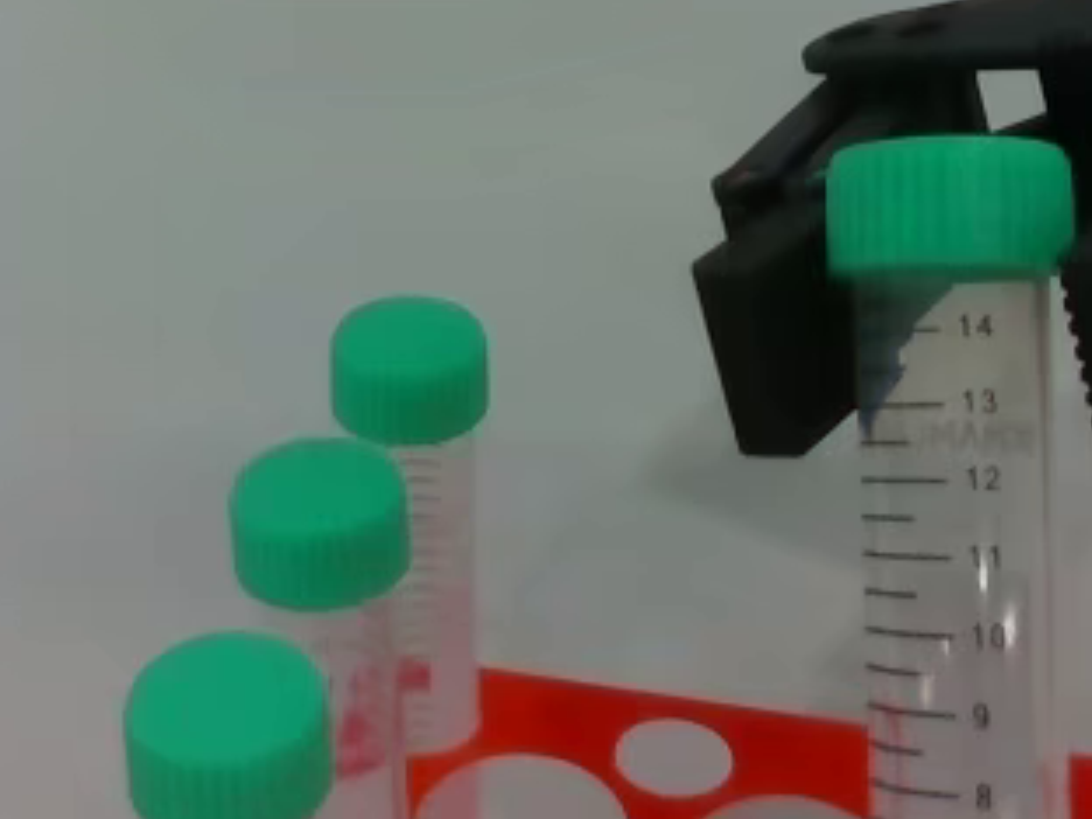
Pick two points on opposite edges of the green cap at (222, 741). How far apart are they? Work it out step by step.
Real size ≈ 2.0 cm
Edge pixels: (129, 749), (328, 733)
Size in the image = √((328 - 129)² + (749 - 733)²) = 200 px
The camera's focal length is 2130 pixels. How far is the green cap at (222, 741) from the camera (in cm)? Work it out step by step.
Depth = focal length × real size / size in the image = 2130 × 2.0 / 200 = 21.3 cm
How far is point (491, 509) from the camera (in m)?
0.43
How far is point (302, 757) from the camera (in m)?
0.21
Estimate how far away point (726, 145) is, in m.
0.58
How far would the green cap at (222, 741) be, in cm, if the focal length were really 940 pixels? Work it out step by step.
Depth = focal length × real size / size in the image = 940 × 2.0 / 200 = 9.4 cm
